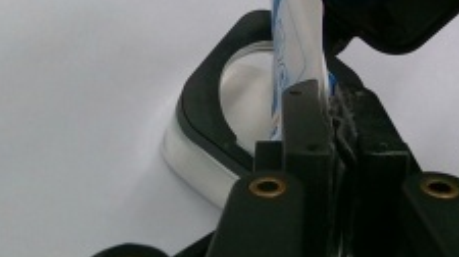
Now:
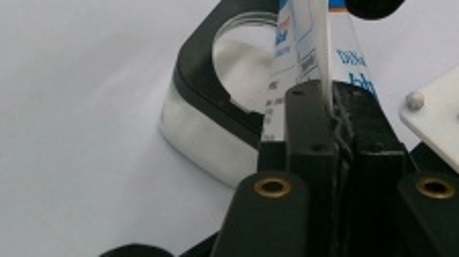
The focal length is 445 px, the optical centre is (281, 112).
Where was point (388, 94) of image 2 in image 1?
[404, 118]
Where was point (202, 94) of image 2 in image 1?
[207, 136]
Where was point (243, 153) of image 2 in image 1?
hidden
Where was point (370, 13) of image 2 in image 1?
[393, 47]
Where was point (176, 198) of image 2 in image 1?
[177, 227]
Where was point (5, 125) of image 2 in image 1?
[1, 145]
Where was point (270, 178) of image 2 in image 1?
on the gripper
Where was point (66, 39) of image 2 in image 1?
[69, 53]
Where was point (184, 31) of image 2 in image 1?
[193, 46]
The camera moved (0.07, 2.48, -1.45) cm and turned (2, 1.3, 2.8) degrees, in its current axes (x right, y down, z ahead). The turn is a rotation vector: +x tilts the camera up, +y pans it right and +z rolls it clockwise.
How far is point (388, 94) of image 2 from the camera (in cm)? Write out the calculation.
Same point in image 1: (404, 118)
Lens distortion: small
With the camera's turn undone = (404, 118) rotated by (-2, -1.3, -2.8) degrees = (394, 128)
Shift in y = 128 − 94 = 34 px
Pixels from centre = 128 − 112 = 16 px
Depth = (focal length × move down − pixels from centre × move ahead) ÷ shift = (445 × 2.48 − 16 × (-1.45)) ÷ 34 = (1103.6 − (-23.2)) ÷ 34 = 1126.8 ÷ 34 = 33.1 cm
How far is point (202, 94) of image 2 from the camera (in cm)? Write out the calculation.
Same point in image 1: (207, 136)
Lens distortion: small
With the camera's turn undone = (207, 136) rotated by (-2, -1.3, -2.8) degrees = (198, 156)
Shift in y = 156 − 94 = 62 px
Pixels from centre = 156 − 112 = 44 px
Depth = (focal length × move down − pixels from centre × move ahead) ÷ shift = (445 × 2.48 − 44 × (-1.45)) ÷ 62 = (1103.6 − (-63.8)) ÷ 62 = 1167.4 ÷ 62 = 18.8 cm
